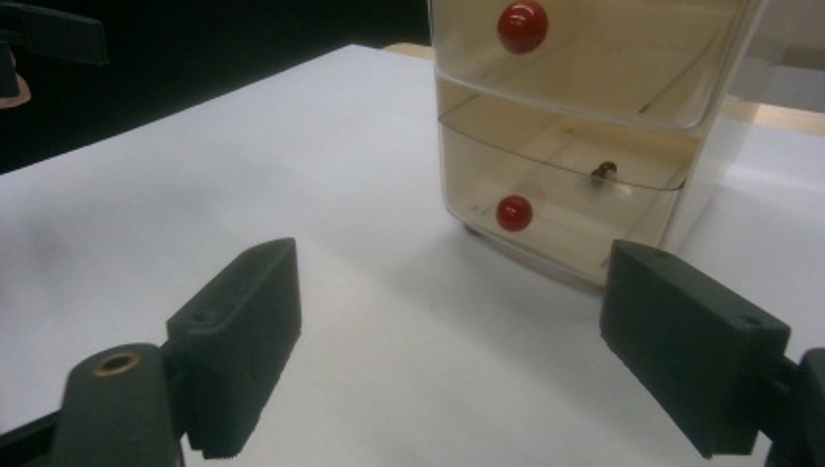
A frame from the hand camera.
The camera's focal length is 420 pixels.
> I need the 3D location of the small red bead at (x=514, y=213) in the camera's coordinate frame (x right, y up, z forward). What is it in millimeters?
(48, 9, 196)
